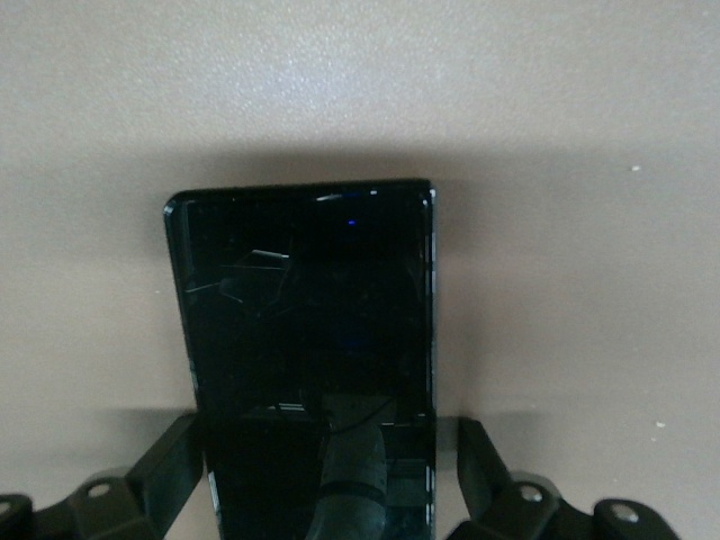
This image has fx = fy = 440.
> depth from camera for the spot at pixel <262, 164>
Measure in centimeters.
The spot at pixel <262, 164> sits about 11.9 cm away.
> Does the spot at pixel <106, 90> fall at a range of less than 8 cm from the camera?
no
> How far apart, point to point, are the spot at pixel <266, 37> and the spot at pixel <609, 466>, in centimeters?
It comes to 17.3 cm.
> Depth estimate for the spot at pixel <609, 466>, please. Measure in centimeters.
Roughly 15.0 cm from the viewpoint.
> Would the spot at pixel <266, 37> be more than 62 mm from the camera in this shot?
yes
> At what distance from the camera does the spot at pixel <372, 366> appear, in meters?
0.123 m, roughly.
